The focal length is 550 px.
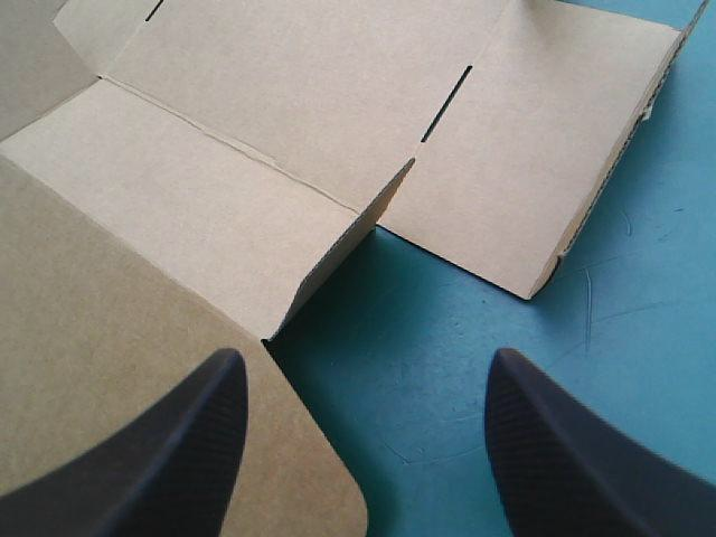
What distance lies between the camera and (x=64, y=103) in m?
0.442

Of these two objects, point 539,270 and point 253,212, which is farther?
point 253,212

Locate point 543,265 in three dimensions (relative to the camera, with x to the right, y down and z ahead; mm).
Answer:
(100, 13, 298)

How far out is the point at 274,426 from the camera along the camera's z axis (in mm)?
286

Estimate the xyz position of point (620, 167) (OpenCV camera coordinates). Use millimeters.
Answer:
(144, -41, 305)

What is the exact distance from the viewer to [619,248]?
0.954ft

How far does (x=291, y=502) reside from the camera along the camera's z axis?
0.276 meters

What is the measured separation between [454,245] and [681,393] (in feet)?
0.429

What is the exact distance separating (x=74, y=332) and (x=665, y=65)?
387 mm

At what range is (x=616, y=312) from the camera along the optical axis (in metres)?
0.281

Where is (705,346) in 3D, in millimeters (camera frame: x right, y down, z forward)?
(165, 49, 264)

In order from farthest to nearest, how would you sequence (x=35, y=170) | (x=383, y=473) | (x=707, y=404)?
(x=35, y=170), (x=383, y=473), (x=707, y=404)

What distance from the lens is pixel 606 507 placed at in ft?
0.218

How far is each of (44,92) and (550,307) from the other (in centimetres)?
41.5

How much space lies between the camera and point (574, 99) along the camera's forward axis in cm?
32.6

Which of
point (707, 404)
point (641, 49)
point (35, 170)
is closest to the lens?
point (707, 404)

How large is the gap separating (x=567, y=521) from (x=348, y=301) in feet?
0.823

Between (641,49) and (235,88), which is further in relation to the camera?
(235,88)

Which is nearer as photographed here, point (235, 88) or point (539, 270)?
point (539, 270)

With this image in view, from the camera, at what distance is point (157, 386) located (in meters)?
0.320

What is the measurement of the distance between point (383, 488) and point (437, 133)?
20.7 centimetres

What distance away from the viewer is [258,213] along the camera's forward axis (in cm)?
35.3

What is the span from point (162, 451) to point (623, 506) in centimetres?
6.0
